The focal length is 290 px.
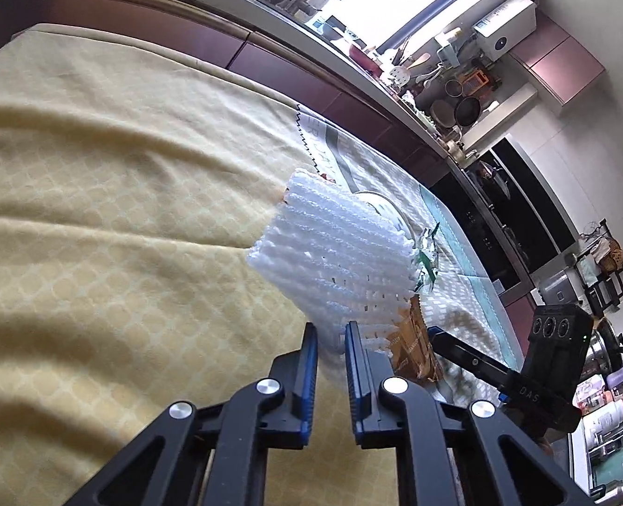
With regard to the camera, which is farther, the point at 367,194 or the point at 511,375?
the point at 367,194

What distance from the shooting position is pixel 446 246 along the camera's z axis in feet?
1.575

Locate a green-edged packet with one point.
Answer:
(427, 260)

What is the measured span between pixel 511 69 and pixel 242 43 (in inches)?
82.94

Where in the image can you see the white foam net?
(341, 255)

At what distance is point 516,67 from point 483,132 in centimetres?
62.4

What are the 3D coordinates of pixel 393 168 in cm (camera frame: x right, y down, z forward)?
(15.0, -15.7, 50.1)

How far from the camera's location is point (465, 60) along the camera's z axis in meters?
1.413

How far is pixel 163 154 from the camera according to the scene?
159 mm

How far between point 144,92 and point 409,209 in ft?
1.336

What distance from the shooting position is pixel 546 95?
125.2cm

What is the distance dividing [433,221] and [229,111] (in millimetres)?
437

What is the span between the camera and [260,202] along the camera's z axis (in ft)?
0.674

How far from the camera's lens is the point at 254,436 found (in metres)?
0.058

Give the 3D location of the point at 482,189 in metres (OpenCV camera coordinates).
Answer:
(1.002, -0.381, 1.448)

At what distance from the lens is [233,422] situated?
0.061 m

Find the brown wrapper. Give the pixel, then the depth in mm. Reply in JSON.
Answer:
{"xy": [413, 344], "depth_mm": 204}

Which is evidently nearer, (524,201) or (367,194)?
(367,194)

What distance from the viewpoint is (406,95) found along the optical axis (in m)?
1.253

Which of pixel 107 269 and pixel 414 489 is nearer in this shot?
pixel 414 489

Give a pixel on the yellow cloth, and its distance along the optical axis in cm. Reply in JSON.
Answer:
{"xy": [94, 246], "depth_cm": 10.3}
